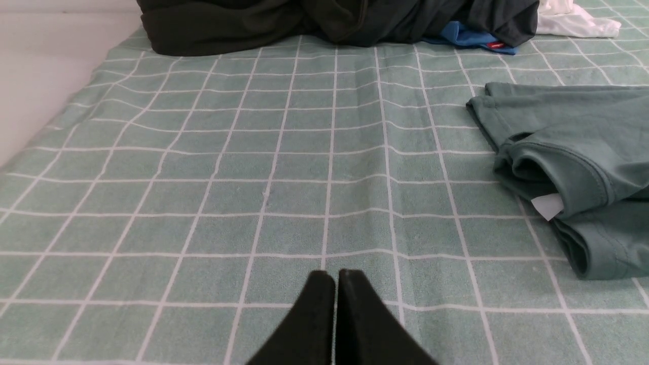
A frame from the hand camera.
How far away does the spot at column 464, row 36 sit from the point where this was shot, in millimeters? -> About 545 mm.
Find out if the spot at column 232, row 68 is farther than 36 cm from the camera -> Yes
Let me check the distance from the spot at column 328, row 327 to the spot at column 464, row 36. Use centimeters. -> Roughly 52.8 cm.
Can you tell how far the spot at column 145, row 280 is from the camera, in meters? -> Looks like 0.291 m.
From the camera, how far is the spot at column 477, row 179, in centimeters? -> Roughly 35.6 cm.
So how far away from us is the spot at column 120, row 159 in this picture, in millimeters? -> That's 394 mm.
